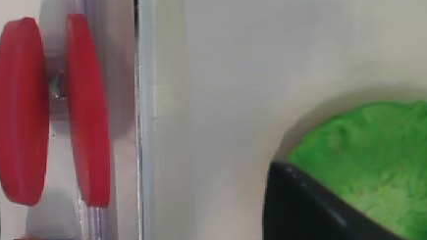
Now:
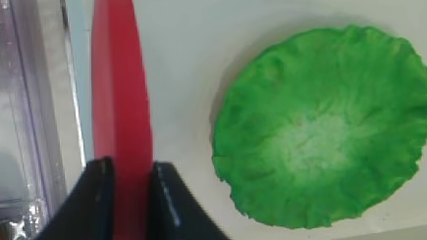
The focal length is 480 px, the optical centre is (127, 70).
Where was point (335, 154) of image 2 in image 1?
[394, 226]
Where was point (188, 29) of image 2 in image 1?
[253, 90]
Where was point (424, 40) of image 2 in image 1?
out of view
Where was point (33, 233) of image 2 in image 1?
out of view
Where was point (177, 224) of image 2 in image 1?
on the gripper
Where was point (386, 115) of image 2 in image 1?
out of view
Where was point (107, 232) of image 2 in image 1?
on the gripper
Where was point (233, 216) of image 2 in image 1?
out of view
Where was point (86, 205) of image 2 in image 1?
on the gripper
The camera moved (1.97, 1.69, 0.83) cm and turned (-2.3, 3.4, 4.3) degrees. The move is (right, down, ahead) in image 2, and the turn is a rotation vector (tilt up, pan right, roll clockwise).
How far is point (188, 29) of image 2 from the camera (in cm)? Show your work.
In image 1: (253, 90)
Lens distortion: small
Corrected for the turn = (253, 90) rotated by (2.3, -3.4, -4.3) degrees = (223, 62)
Parallax in x = 223 - 188 = 35 px
Pixels from centre = 223 - 127 = 96 px
Depth = (focal length * move right - pixels from centre * move ahead) / parallax = (480 * 1.97 - 96 * 0.83) / 35 = (945.6 - 79.68) / 35 = 865.92 / 35 = 24.7 cm
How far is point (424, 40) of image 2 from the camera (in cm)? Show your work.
In image 1: out of view, so can't triangulate
Depth ~ 26.6 cm
